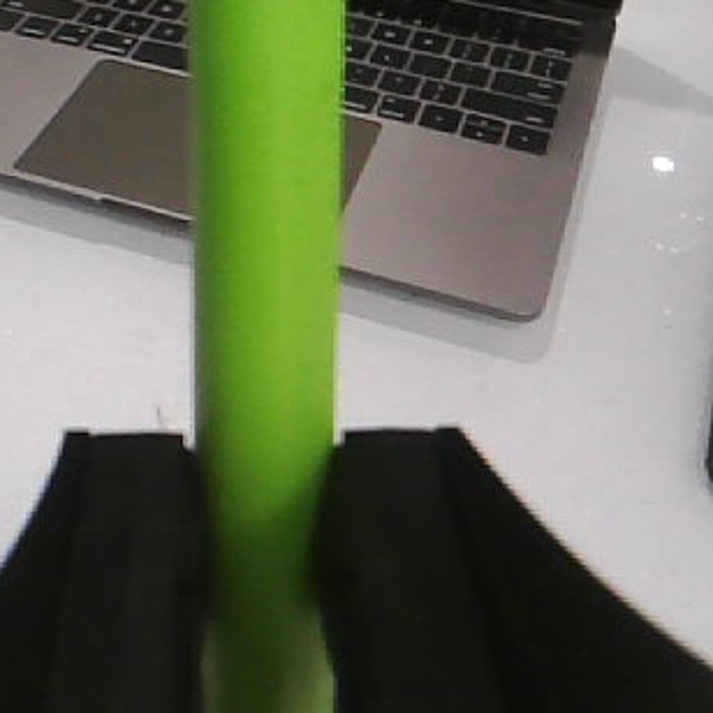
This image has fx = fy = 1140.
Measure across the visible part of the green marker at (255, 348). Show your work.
True size ≈ 1.3 cm
Edge pixels: (195, 348), (334, 348)
Apparent size = 334 - 195 = 139 px
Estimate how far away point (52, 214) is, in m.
0.466
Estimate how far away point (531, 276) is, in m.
0.427
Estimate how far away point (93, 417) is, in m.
0.390
